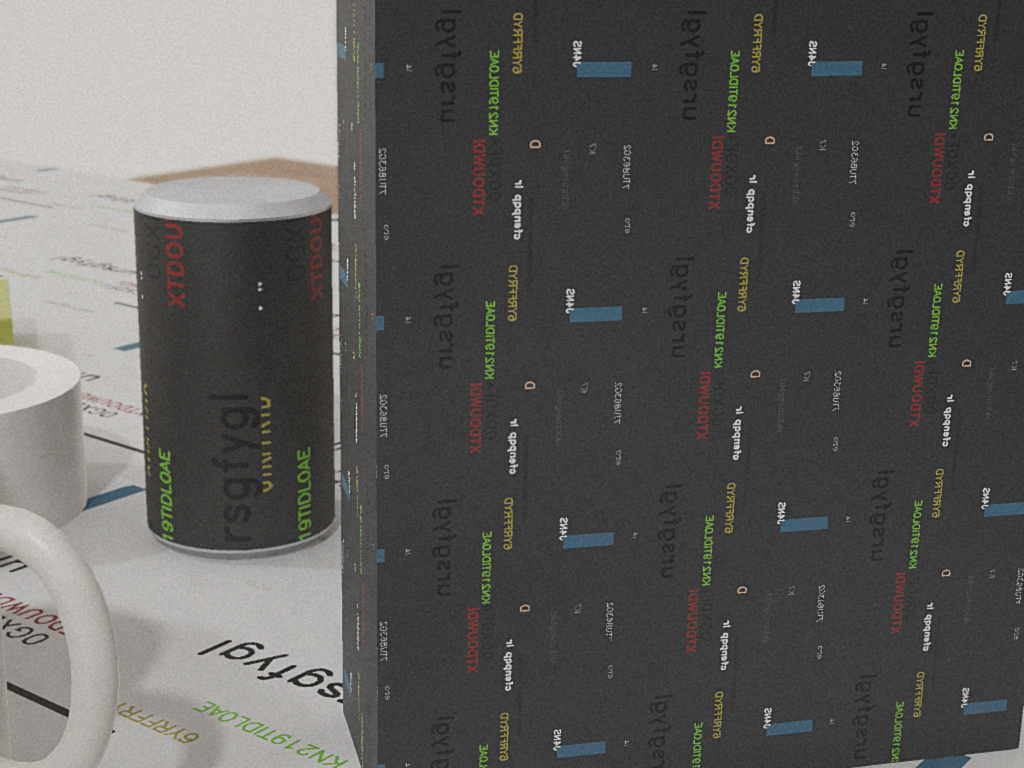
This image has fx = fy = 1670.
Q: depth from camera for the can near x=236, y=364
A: 54.4 cm
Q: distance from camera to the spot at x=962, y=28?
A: 38.7 cm
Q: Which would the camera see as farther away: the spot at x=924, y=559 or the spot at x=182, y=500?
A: the spot at x=182, y=500
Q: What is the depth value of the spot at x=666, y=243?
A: 38.4 cm
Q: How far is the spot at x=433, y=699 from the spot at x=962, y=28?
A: 20.1 cm
